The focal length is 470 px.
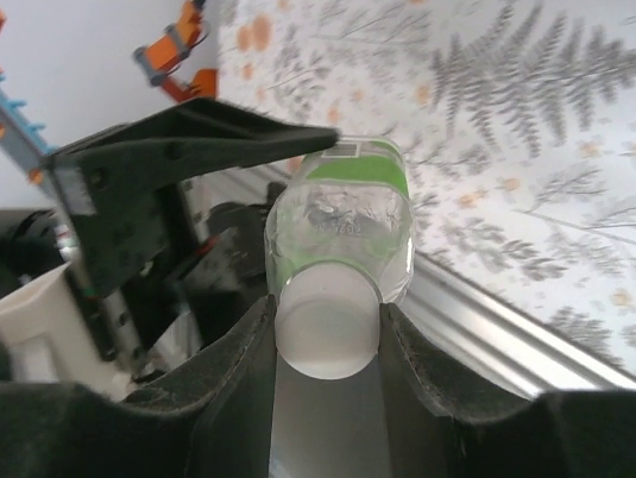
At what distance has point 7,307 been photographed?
6.58 inches

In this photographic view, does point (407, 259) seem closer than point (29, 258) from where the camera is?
Yes

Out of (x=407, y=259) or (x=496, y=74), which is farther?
(x=496, y=74)

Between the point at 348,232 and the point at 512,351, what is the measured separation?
26.5 centimetres

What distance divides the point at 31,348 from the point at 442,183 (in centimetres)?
31.8

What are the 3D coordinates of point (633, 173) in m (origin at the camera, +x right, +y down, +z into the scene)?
(0.193, -0.040, 0.278)

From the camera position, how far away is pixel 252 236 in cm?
45.0

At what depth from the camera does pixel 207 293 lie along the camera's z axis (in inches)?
10.24

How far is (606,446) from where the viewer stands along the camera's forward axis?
0.103 ft

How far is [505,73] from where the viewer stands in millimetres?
329

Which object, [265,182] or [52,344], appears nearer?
[52,344]

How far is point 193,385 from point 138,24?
0.663 meters

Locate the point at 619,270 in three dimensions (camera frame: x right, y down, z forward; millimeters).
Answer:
(196, 20, 294)

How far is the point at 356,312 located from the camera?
137 mm

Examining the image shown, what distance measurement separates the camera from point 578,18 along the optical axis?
0.938 feet

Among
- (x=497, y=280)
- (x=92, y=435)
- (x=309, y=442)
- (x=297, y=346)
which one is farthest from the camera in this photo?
(x=309, y=442)

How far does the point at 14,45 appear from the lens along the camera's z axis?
553 mm

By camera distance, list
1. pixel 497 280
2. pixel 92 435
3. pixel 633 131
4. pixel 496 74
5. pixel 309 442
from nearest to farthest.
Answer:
1. pixel 92 435
2. pixel 633 131
3. pixel 496 74
4. pixel 497 280
5. pixel 309 442

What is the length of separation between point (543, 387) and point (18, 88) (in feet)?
2.126

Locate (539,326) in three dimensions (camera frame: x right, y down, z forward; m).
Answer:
(0.168, 0.066, 0.346)

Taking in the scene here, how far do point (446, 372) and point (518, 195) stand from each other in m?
0.288

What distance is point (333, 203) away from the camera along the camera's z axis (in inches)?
6.80

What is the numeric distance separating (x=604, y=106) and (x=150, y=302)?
11.38 inches
